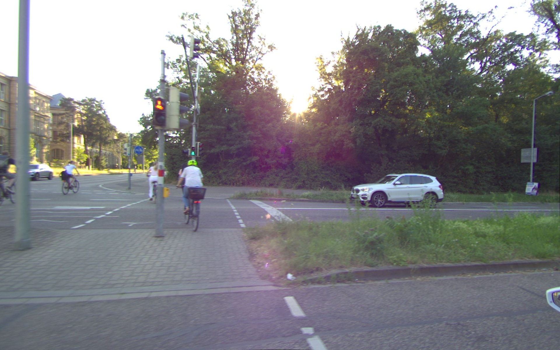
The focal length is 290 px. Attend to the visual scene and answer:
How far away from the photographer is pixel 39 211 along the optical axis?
8.29m

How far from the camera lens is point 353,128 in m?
20.5

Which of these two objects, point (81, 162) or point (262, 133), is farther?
point (81, 162)

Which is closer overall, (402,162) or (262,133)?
(402,162)

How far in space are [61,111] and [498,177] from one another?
89.0 meters

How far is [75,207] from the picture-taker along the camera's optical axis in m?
9.34

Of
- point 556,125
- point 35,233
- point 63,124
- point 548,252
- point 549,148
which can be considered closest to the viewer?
point 548,252

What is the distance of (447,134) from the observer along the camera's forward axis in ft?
70.7

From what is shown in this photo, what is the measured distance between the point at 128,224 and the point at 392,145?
2054cm

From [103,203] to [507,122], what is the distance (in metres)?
29.9

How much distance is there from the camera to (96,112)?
71.2 m

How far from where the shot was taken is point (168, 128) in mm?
6048

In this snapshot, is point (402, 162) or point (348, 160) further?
point (348, 160)

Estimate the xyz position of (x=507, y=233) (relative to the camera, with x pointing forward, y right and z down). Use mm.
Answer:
(6170, 4854, 1168)

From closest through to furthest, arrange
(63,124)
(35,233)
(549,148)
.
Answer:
(35,233)
(549,148)
(63,124)

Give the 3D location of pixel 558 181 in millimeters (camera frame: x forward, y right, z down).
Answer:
(27976, 26893, 403)

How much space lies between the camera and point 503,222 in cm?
746

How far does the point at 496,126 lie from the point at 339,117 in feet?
38.5

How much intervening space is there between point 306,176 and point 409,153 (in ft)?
28.1

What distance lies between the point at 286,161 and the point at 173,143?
1124 centimetres

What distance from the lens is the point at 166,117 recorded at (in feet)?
20.6

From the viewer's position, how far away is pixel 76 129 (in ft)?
226

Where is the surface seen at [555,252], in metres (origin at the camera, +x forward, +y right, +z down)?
(5.45, 5.18, 1.38)
